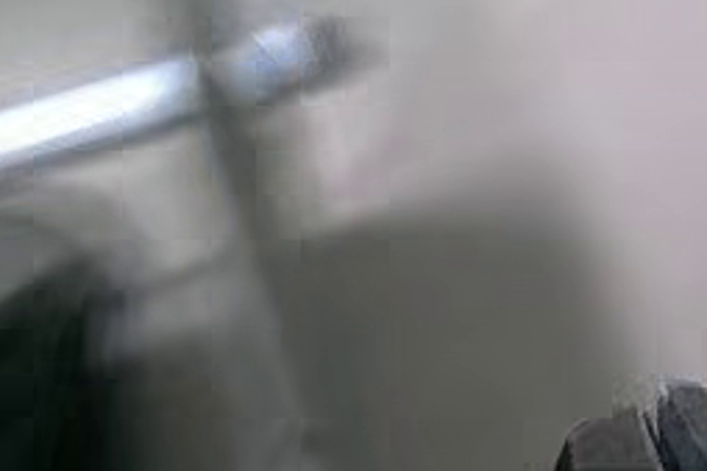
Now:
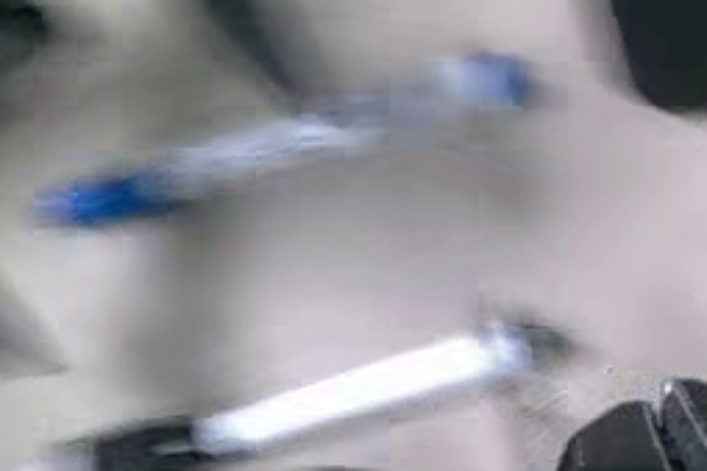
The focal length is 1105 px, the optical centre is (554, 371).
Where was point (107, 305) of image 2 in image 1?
out of view
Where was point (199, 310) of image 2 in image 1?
out of view
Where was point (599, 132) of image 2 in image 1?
out of view
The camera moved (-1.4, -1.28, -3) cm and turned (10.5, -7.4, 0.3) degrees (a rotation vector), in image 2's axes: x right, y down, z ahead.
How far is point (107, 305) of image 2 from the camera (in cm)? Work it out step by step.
Match in image 1: out of view, so can't triangulate
Depth by eye ≈ 27.3 cm
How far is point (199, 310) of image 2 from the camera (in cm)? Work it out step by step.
Match in image 1: out of view, so can't triangulate
Depth by eye ≈ 26.3 cm
